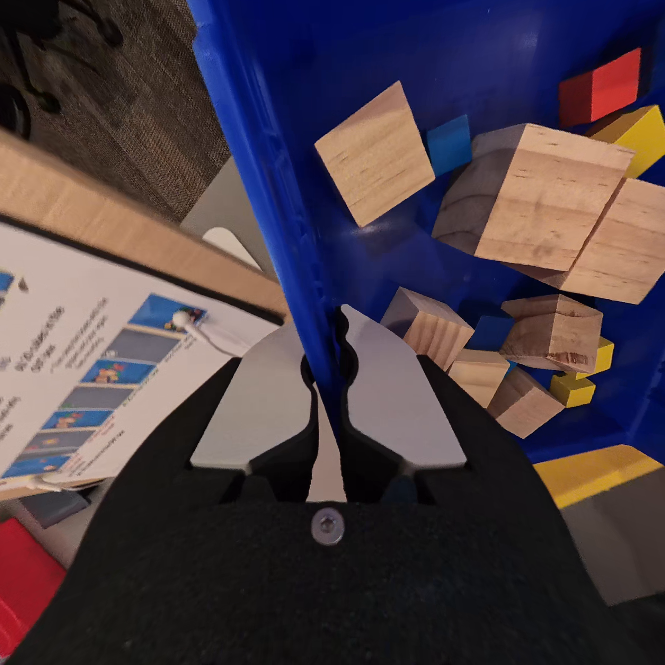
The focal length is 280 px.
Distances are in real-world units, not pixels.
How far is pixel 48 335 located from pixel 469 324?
24.3cm

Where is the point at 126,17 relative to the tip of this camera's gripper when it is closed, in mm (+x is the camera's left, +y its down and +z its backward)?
(733, -1113, -852)

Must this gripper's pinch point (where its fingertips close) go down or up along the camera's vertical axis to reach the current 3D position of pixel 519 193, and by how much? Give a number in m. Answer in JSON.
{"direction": "up", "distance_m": 0.047}

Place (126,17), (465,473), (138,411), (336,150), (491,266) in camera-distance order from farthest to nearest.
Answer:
(126,17)
(138,411)
(491,266)
(336,150)
(465,473)

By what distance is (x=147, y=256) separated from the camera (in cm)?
14.6

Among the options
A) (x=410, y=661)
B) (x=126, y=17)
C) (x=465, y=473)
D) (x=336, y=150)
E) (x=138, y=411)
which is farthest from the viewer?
(x=126, y=17)

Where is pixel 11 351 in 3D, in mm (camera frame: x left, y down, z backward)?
(172, 10, -150)

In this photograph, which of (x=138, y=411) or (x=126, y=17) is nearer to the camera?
(x=138, y=411)

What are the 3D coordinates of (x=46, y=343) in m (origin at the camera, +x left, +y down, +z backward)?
(0.160, 0.006, -0.156)

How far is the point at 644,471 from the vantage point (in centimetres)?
27.1

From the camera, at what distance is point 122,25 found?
3.295 ft

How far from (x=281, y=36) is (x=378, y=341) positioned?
0.124 metres

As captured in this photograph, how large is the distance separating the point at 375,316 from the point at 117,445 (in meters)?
0.284

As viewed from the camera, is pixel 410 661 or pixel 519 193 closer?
pixel 410 661

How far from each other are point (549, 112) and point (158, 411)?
350mm

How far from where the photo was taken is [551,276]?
5.39 inches

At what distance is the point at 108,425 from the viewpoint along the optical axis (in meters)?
0.244

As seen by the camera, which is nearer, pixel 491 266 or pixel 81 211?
pixel 81 211

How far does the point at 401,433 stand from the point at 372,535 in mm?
26

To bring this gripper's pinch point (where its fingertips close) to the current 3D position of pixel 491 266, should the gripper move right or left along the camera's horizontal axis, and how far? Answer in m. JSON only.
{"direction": "right", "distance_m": 0.102}

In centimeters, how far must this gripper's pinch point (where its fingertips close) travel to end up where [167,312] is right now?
11.0

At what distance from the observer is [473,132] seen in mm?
142

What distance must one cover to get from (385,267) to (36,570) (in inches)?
42.37

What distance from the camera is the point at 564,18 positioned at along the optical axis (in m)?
0.125

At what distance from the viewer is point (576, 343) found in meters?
0.157

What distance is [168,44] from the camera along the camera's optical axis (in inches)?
38.70

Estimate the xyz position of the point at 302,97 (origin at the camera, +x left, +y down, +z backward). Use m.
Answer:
(0.014, -0.108, -0.129)
